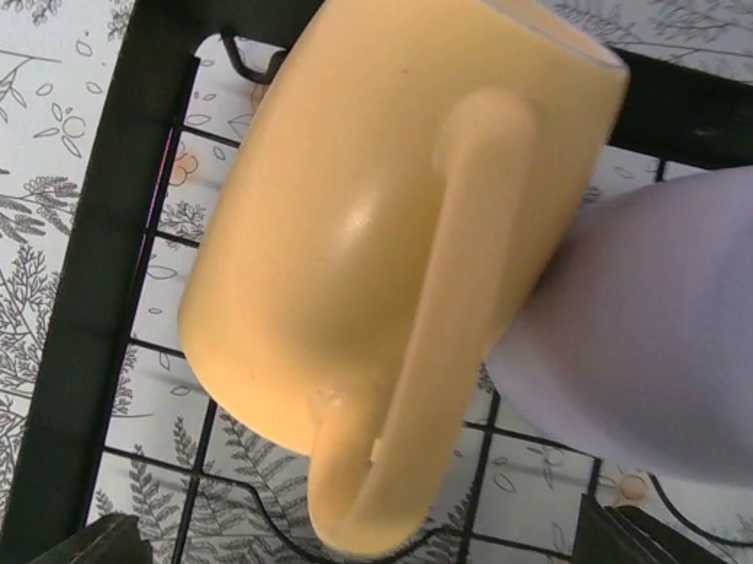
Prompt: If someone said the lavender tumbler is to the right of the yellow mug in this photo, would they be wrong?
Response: No.

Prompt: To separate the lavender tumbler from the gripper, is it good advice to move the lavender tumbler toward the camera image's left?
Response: No.

